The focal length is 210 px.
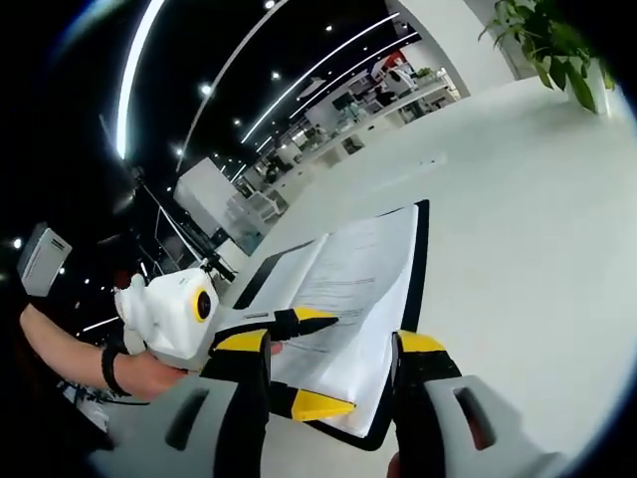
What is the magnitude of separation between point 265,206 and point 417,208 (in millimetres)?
3342

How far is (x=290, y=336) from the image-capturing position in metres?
0.201

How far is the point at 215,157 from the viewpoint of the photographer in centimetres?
437.4

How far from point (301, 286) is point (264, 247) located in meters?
0.459

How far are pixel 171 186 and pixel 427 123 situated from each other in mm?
5235

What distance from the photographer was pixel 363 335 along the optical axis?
0.598ft

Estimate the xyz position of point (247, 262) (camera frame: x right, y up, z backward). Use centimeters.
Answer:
(-30.0, -7.2, -75.9)

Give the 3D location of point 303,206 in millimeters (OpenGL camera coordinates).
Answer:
(-91, 144, -814)

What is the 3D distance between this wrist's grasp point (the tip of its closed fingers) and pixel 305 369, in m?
0.100

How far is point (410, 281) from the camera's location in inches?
8.12

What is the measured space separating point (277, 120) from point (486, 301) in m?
5.770

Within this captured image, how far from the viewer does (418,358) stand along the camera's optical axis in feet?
0.253

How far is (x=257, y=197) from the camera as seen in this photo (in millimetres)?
3329

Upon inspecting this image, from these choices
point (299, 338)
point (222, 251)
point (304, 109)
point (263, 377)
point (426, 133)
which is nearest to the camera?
point (263, 377)

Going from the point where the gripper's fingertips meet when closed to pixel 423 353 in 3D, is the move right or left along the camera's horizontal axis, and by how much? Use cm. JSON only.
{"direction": "right", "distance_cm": 4.1}

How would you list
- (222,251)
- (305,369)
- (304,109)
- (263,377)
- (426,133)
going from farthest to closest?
(304,109) > (222,251) > (426,133) > (305,369) > (263,377)

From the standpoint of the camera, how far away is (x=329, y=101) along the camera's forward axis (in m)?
4.343

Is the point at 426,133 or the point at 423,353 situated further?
the point at 426,133

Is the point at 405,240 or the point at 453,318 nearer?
the point at 453,318

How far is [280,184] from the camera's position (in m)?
2.991

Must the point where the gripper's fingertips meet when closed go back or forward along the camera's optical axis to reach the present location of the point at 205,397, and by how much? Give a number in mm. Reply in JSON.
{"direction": "back", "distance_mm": 78}

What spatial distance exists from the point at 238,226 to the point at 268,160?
1.719 meters

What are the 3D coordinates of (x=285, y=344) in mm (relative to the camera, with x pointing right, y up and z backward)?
(-53, -130, -246)

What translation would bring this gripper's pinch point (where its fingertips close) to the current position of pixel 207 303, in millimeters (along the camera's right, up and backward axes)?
(-100, 13, -20)

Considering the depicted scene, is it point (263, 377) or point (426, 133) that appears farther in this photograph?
point (426, 133)

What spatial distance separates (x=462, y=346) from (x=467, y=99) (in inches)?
37.33

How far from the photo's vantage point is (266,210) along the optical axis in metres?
3.414
